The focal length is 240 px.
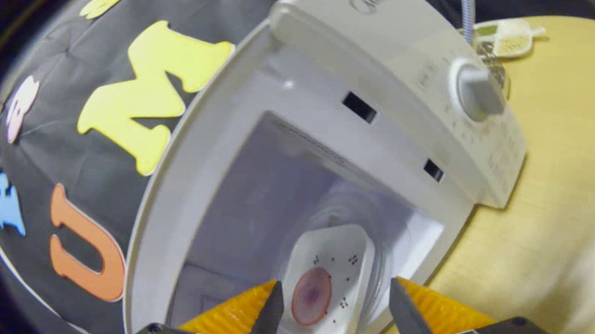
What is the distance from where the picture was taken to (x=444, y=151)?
0.133m

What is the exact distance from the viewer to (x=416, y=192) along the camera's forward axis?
0.500 ft

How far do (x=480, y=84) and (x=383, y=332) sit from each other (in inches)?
10.58

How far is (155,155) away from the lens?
449 mm

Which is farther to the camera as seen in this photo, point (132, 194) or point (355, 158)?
point (132, 194)

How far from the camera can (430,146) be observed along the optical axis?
5.39 inches

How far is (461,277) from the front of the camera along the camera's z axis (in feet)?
0.512

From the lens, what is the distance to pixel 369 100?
12.6cm

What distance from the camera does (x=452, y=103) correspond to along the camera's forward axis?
0.107 meters

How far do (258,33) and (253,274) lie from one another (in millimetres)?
453

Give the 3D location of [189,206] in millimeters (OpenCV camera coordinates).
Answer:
(-52, 20, 103)

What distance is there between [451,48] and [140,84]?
0.575 meters

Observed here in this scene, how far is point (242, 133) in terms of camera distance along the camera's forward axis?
10.7 centimetres

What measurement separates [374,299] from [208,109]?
213 mm

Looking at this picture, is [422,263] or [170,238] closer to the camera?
[170,238]

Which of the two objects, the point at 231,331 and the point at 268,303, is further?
the point at 268,303

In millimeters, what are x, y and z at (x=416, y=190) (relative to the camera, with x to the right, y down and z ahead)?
(84, 18, 152)
